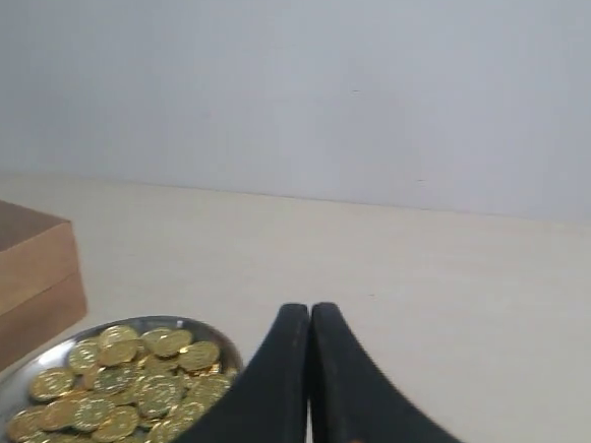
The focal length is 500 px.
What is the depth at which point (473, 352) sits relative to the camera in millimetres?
429

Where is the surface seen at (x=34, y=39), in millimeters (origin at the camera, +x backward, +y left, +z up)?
(-795, 411, 288)

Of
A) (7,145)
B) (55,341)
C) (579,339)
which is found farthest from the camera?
(7,145)

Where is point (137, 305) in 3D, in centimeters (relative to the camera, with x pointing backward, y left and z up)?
(-53.1, 16.4, -8.7)

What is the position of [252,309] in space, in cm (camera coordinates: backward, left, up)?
(-50.8, 4.3, -8.8)

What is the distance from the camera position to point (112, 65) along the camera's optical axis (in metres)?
0.763

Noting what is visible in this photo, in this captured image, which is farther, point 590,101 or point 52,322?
point 590,101

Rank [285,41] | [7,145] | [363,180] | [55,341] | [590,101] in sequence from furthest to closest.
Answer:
1. [7,145]
2. [363,180]
3. [285,41]
4. [590,101]
5. [55,341]

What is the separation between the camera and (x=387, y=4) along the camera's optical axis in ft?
1.852

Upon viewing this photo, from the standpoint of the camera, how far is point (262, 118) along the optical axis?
70.6 centimetres

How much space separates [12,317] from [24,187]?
0.486 meters

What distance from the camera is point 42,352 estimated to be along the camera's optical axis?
17.77 inches

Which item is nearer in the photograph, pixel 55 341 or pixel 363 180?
pixel 55 341

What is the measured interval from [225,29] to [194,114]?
139 mm

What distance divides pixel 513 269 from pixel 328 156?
0.283 metres

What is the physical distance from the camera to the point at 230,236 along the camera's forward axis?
655mm

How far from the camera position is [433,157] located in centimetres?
63.3

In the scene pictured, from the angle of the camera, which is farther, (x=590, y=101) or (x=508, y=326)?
(x=590, y=101)

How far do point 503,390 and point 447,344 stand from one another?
6.1 centimetres

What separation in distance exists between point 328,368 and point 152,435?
1.071ft

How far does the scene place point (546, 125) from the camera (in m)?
0.561

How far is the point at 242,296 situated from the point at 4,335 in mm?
215

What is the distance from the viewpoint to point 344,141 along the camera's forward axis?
673 millimetres
